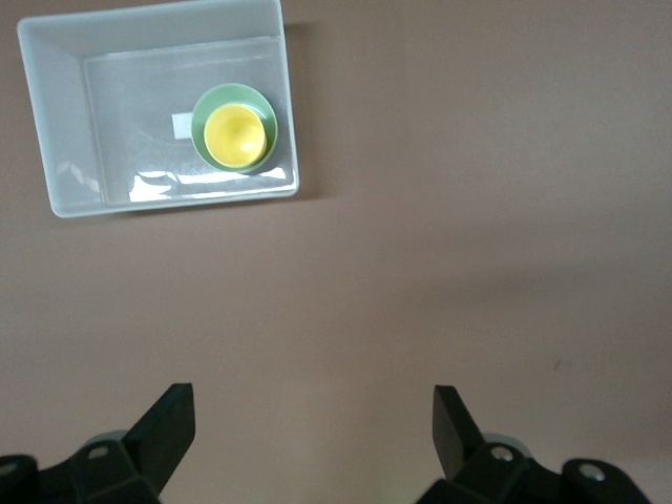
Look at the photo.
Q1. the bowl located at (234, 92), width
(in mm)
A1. 118 mm

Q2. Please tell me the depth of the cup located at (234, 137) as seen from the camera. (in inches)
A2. 20.7 in

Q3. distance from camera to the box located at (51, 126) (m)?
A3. 0.519 m

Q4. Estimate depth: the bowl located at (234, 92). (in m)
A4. 0.562 m

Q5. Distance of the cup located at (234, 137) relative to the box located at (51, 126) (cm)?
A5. 23.5 cm

